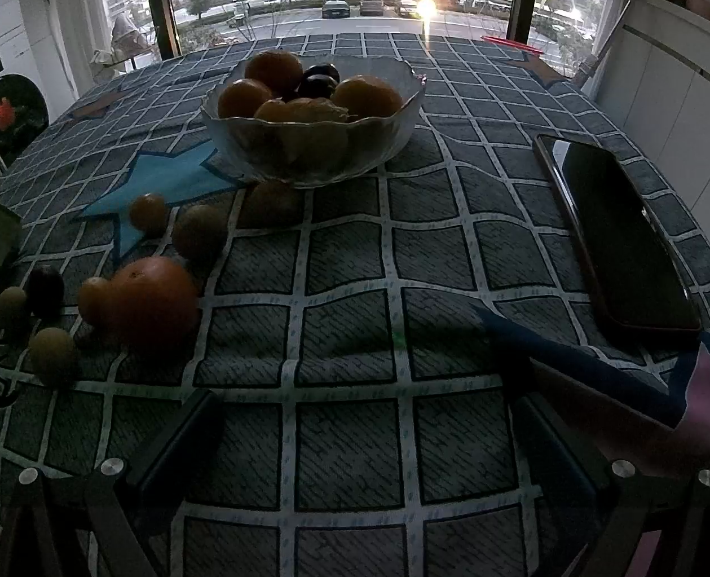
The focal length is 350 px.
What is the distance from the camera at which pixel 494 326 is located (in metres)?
0.123

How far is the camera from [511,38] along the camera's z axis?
49.78 inches

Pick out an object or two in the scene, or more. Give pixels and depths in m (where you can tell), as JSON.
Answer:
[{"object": "black phone", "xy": [621, 241], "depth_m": 0.149}, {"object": "glass bowl", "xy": [307, 156]}, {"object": "dark plum", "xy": [45, 289]}]

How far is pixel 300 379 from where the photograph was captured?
0.118 meters

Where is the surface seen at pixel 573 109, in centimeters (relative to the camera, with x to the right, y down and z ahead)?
(22.0, -18.4, 26.8)

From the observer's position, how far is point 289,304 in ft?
0.451

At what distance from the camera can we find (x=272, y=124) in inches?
5.40

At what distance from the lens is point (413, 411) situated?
0.111 meters

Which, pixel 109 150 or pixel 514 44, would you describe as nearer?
pixel 109 150

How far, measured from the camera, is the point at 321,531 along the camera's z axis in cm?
8.8

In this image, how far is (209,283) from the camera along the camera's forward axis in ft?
0.475

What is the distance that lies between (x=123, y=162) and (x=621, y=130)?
1.447 ft

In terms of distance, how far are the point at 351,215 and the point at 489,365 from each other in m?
0.094

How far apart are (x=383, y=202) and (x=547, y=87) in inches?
11.76

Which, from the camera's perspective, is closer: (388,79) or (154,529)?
(154,529)

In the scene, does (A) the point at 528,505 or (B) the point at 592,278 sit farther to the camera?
(B) the point at 592,278

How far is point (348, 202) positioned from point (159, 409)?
0.422 feet

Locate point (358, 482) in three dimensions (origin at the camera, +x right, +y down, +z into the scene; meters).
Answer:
(0.001, 0.061, 0.097)
